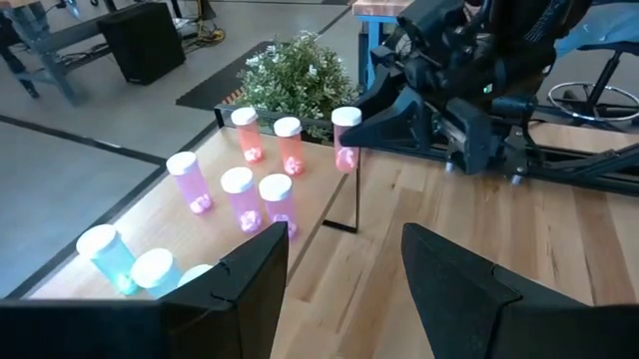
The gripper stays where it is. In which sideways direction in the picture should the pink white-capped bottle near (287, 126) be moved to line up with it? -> right
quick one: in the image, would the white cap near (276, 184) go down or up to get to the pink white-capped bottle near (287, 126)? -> up
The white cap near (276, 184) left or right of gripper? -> left
